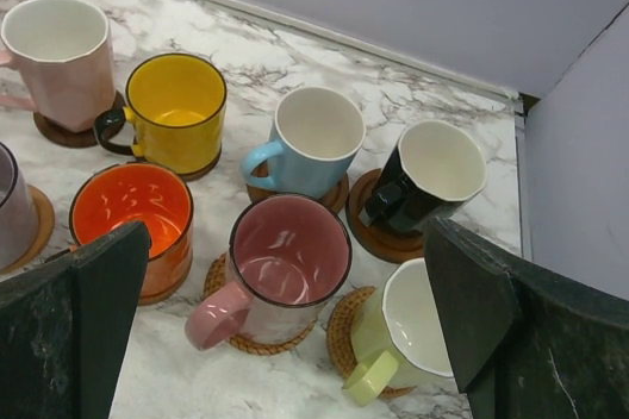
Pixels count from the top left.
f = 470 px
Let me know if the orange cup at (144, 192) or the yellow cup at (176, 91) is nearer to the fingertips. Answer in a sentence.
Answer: That's the orange cup.
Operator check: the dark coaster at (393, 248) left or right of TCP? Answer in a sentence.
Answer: The answer is right.
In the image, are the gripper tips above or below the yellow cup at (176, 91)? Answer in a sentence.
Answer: The gripper tips appear below the yellow cup at (176, 91) in the image.
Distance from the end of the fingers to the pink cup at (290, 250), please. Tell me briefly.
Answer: Around 27.8 cm to the pink cup at (290, 250).
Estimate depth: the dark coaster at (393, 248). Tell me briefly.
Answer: Estimated at 47.6 cm.
